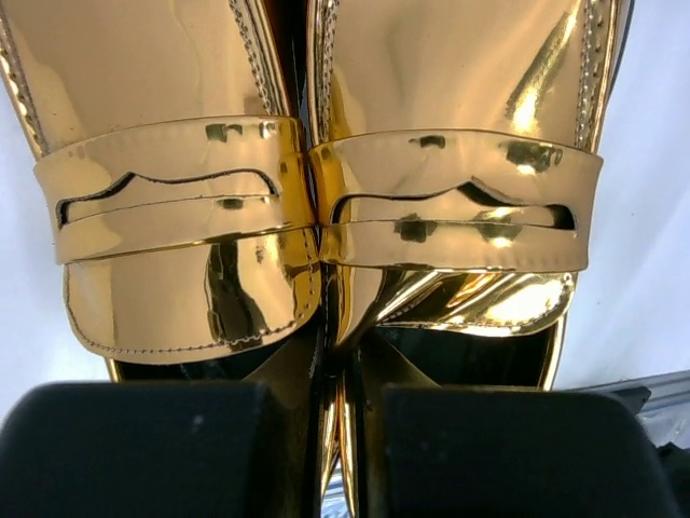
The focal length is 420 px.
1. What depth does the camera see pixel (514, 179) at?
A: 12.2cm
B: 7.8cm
A
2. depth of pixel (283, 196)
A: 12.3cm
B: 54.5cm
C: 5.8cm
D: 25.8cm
A
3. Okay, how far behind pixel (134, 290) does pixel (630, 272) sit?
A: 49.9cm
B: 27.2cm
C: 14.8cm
B
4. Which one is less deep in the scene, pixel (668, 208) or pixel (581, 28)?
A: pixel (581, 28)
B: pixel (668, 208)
A
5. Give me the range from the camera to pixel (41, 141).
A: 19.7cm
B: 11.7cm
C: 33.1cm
B
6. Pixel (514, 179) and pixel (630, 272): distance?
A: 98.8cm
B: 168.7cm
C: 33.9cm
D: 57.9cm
C
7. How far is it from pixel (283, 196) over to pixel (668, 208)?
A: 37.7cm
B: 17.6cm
A
